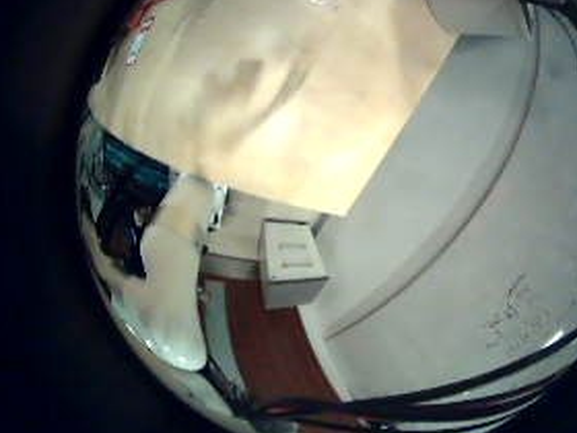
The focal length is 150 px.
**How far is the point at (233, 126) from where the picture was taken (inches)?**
9.0 in

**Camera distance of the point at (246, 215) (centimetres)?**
135.0 cm

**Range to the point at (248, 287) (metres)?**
1.521 m

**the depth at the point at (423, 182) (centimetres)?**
51.8 cm

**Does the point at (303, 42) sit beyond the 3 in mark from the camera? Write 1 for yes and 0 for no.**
1

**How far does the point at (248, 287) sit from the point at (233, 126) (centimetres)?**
155.5 cm

